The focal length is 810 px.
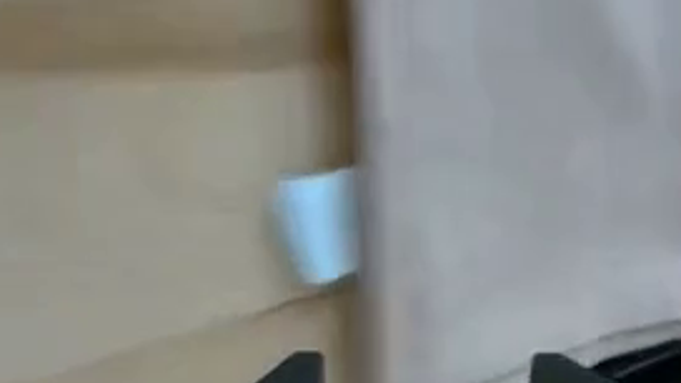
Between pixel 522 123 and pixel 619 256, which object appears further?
pixel 619 256

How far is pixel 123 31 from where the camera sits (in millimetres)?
158

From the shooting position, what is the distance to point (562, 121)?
0.202 meters

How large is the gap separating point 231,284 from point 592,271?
99 mm

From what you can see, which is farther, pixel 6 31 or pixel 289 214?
pixel 289 214

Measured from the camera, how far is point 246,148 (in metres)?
0.176

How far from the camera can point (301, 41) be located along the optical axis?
174 millimetres

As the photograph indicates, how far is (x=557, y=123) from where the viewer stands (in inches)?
7.94

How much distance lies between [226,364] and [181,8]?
81 mm

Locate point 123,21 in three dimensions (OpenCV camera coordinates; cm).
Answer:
(-4.1, -3.2, 15.8)

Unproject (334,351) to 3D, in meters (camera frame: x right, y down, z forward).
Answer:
(-0.002, 0.040, 0.202)

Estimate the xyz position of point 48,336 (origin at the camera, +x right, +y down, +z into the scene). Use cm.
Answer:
(-6.1, 3.0, 16.9)

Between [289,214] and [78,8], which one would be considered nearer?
[78,8]

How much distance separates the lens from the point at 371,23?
0.170 meters

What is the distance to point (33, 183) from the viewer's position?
0.521 feet

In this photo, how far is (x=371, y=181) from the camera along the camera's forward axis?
182mm

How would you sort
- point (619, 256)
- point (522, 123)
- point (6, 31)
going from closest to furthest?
point (6, 31) → point (522, 123) → point (619, 256)

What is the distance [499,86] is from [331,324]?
70 millimetres

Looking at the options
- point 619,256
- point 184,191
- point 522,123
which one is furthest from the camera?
point 619,256

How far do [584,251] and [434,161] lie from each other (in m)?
0.058

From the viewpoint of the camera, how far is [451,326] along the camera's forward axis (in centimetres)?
19.8

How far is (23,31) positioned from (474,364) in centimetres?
12.8

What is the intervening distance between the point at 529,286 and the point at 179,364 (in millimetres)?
91
